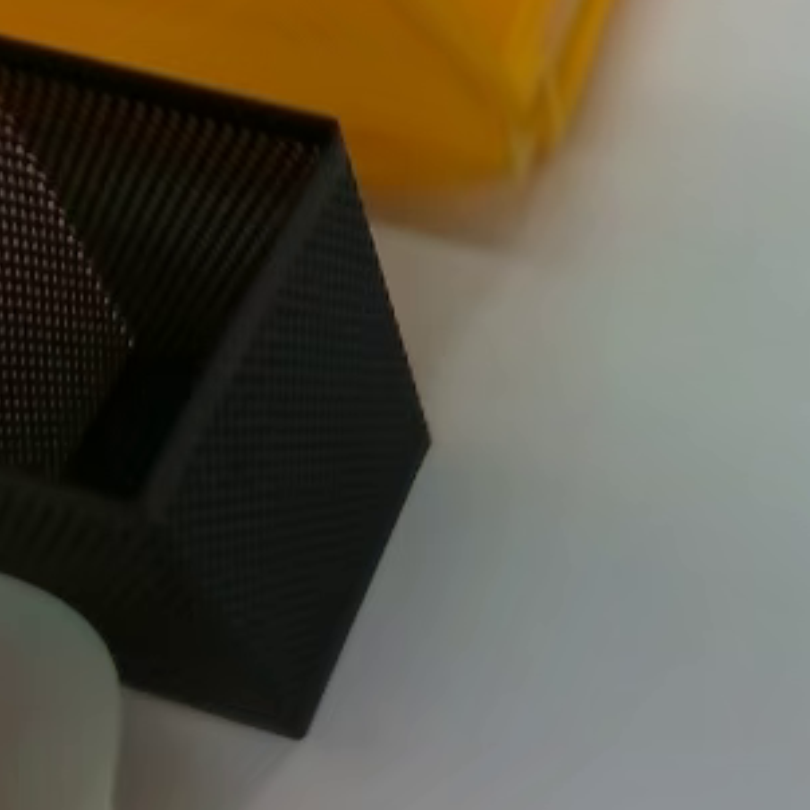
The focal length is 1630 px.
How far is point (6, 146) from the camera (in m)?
0.290
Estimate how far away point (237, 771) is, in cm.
31.6
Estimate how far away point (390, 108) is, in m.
0.345
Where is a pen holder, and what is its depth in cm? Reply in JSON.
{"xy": [87, 355], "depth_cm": 33.3}
